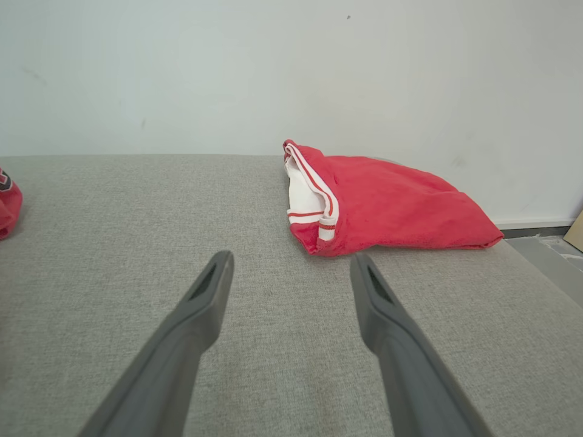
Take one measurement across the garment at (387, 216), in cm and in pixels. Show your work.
Physical size: about 21.4 cm
Edges: (289, 194), (498, 241)
Apparent size = sqrt((498 - 289)^2 + (241 - 194)^2) = 214 px
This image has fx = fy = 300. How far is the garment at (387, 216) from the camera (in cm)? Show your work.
Depth = focal length * physical size / apparent size = 300 * 21.4 / 214 = 30.0 cm
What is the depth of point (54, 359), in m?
0.16
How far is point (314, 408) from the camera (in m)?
0.16
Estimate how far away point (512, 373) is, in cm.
18.5
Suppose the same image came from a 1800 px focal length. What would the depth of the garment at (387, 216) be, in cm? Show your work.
Depth = focal length * physical size / apparent size = 1800 * 21.4 / 214 = 180.0 cm
